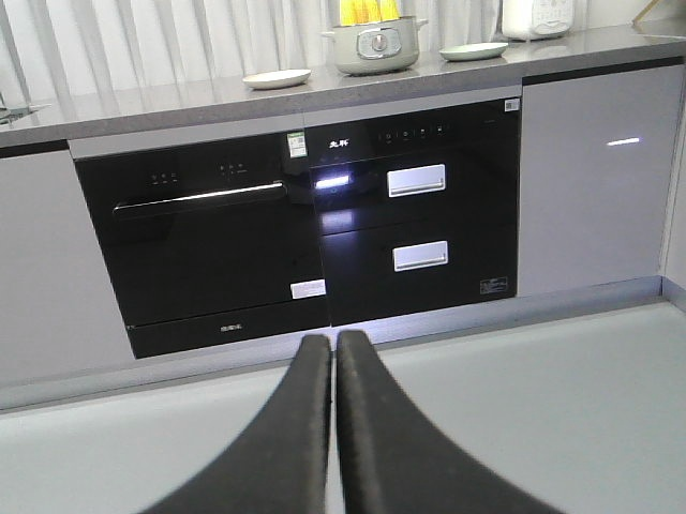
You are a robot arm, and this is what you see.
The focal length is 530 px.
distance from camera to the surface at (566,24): 1.8 m
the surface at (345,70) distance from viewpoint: 1.5 m
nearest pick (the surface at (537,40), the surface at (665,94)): The surface at (665,94)
